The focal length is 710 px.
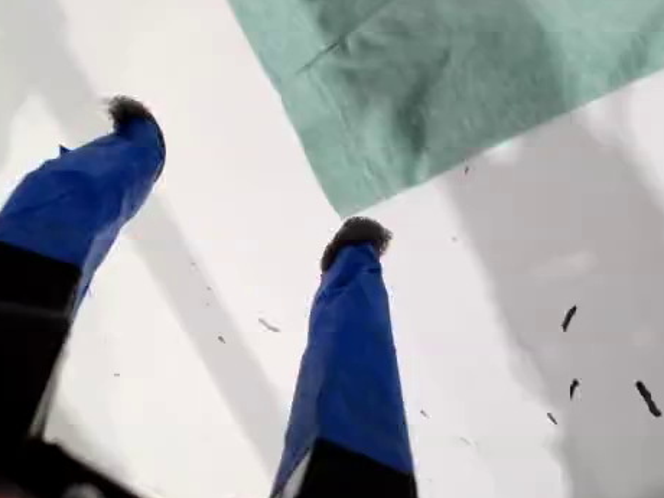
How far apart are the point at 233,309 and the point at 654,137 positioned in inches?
7.38

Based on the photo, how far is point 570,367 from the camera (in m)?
0.262

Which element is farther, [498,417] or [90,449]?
[90,449]

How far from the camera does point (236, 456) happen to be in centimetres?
36.8

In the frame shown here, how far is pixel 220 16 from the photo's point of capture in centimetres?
26.3

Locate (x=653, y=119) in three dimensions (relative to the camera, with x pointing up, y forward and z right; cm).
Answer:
(3.9, 21.7, 9.6)

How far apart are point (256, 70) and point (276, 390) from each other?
5.92 inches

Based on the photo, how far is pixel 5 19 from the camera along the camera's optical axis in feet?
1.007

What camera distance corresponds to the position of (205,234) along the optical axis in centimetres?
31.1

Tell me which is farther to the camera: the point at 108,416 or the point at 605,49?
the point at 108,416

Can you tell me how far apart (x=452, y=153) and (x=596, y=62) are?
0.174ft

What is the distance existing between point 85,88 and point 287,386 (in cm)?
15.9

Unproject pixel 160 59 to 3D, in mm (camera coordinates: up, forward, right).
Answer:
(74, 282, -67)

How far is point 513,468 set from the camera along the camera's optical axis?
294 mm

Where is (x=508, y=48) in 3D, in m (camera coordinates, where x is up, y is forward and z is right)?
(0.063, 0.228, 0.055)

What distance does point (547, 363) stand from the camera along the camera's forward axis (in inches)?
10.43

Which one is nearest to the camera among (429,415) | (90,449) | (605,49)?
(605,49)

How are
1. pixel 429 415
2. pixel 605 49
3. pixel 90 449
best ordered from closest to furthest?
pixel 605 49
pixel 429 415
pixel 90 449

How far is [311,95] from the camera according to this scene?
0.261 metres

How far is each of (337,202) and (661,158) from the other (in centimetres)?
11.3

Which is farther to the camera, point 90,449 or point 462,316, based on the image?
point 90,449

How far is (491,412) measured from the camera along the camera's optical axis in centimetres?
28.6

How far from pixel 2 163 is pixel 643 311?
29.3 centimetres
